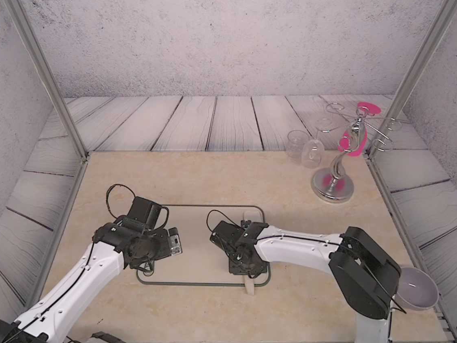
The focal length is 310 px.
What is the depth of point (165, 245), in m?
0.736
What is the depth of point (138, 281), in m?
0.892
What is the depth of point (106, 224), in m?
0.596
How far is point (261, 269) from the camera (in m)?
0.809
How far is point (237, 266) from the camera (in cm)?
81.7
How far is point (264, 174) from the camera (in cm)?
116.9
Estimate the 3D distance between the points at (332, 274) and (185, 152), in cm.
84.3
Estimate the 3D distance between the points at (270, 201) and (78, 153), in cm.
78.9
